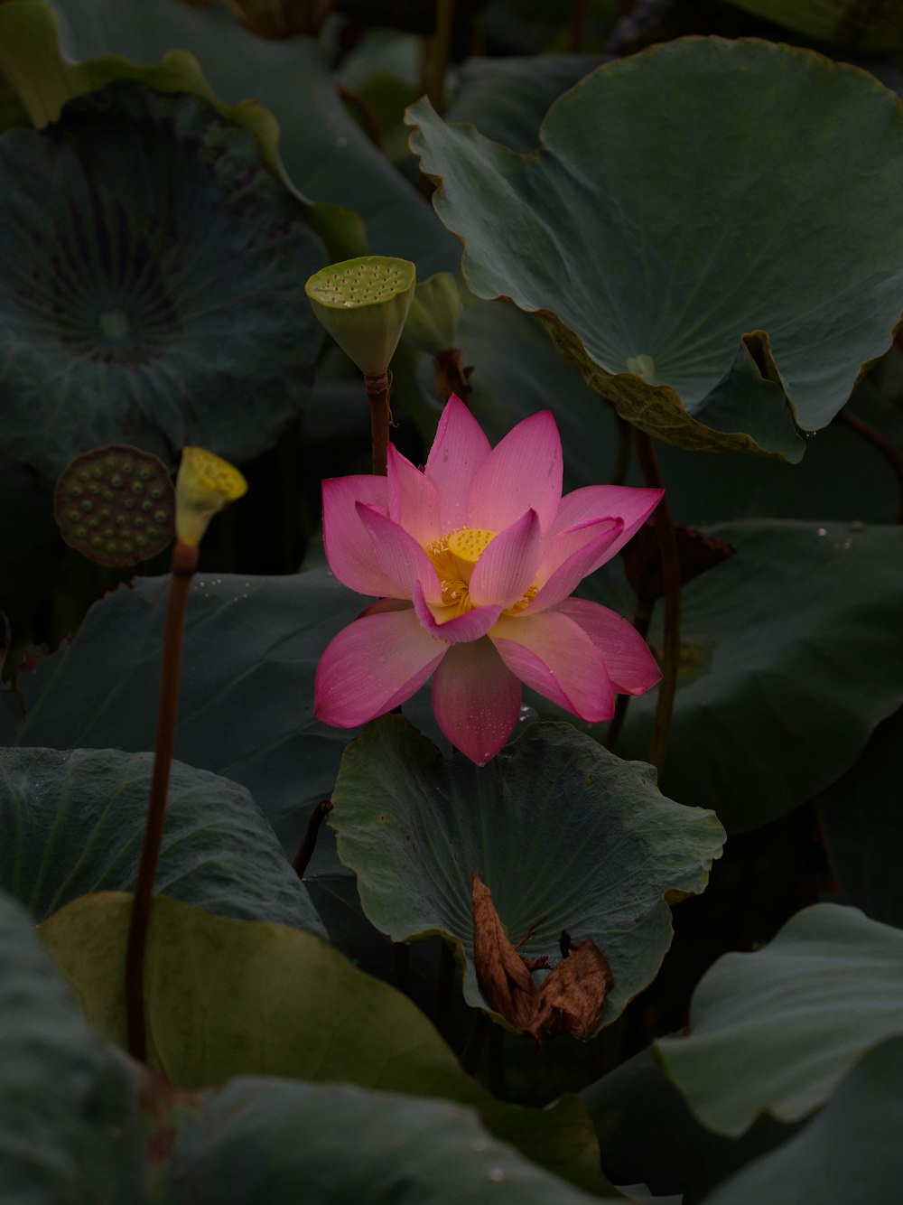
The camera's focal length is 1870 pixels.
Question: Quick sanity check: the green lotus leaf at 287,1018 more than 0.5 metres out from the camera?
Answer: Yes.

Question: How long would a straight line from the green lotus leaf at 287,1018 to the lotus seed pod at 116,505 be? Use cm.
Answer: About 47 centimetres.

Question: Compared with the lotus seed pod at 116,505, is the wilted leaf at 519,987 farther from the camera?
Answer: No.

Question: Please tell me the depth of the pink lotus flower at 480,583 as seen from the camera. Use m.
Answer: About 1.05 metres.

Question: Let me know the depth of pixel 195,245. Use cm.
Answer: About 172 centimetres.

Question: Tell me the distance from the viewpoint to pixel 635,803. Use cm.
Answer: About 110 centimetres.

